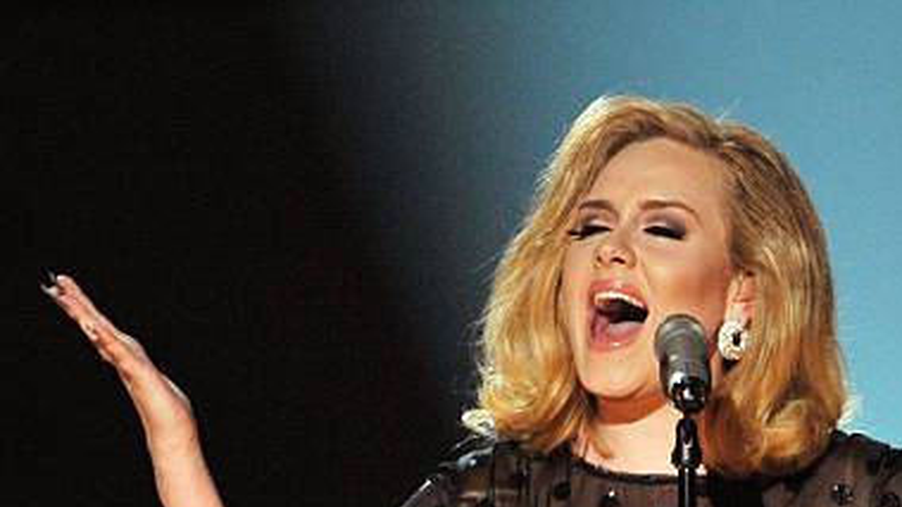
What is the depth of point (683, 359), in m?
11.703
